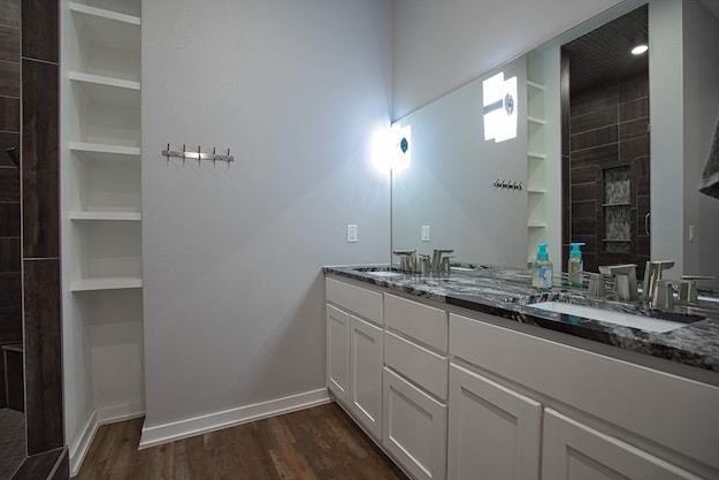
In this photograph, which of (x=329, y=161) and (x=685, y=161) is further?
(x=329, y=161)

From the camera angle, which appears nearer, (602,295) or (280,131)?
(602,295)

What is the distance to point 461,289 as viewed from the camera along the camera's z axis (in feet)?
4.59

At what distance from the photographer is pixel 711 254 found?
3.63 ft

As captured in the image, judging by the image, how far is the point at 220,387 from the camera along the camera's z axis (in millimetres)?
1999

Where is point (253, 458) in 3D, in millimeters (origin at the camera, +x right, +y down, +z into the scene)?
(-529, 1092, 1701)

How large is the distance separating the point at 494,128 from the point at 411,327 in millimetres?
1196

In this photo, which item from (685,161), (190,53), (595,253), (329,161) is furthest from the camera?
(329,161)

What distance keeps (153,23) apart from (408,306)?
1974mm

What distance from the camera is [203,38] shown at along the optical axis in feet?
6.37

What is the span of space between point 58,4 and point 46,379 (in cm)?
166

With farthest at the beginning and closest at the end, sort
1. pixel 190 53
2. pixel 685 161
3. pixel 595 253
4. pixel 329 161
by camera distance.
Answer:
1. pixel 329 161
2. pixel 190 53
3. pixel 595 253
4. pixel 685 161

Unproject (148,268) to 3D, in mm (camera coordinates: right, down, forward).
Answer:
(-1128, 154, 1830)

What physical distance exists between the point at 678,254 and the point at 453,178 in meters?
1.17

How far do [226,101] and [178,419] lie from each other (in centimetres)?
182

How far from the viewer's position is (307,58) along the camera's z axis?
2247 millimetres

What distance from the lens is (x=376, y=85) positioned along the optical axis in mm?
2529

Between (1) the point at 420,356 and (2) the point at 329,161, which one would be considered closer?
(1) the point at 420,356

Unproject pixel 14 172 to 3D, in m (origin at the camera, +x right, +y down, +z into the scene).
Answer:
(-2.00, -0.39, 1.98)

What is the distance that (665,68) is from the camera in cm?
118

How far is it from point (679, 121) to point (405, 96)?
1.65m

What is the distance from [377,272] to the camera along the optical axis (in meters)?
2.24

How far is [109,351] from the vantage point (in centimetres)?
200
